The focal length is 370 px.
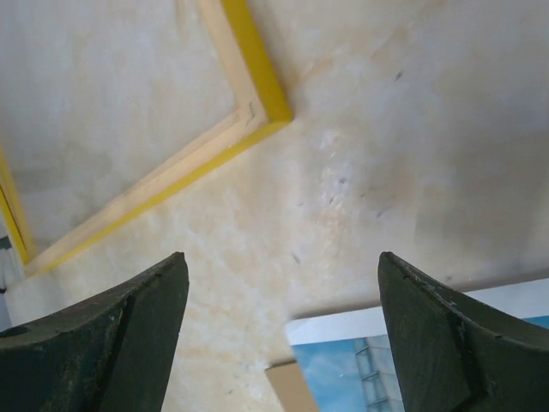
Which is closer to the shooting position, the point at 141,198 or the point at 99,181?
the point at 141,198

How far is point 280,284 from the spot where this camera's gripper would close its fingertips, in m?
0.081

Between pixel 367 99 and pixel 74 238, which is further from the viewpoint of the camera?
pixel 74 238

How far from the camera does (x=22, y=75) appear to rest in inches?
14.98

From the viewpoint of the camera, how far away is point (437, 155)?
0.497 ft

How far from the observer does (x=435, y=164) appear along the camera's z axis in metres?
0.153

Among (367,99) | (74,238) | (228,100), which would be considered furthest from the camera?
(74,238)

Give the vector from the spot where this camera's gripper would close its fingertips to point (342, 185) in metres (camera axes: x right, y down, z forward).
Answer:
(0.030, -0.031, 0.034)

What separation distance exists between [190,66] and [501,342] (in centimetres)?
21.9

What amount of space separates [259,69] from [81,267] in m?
0.324

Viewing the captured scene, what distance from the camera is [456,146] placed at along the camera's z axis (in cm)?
14.6

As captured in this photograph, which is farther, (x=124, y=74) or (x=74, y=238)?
(x=74, y=238)

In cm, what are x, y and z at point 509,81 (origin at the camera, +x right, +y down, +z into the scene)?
(8.5, -4.5, 13.0)

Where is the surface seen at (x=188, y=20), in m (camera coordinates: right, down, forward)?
(-0.051, -0.110, 0.221)

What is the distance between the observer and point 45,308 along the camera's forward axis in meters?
0.514

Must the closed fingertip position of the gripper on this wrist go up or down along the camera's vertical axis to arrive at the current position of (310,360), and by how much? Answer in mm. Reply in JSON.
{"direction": "down", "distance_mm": 70}

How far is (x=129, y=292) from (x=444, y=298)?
83 mm

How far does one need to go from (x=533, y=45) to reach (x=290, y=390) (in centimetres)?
22.5

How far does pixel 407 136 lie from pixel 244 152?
0.096 m

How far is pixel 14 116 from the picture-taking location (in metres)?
0.418

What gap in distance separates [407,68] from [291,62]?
0.059m

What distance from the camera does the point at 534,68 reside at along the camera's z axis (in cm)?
12.4

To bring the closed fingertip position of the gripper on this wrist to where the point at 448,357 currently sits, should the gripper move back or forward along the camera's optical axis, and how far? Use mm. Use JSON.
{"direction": "back", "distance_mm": 67}

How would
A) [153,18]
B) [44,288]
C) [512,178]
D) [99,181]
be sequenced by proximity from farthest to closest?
[44,288]
[99,181]
[153,18]
[512,178]

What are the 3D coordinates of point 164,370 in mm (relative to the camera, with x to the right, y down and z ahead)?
(-35, 53, 120)

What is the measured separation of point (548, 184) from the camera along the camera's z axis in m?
0.129

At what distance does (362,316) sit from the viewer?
0.190 m
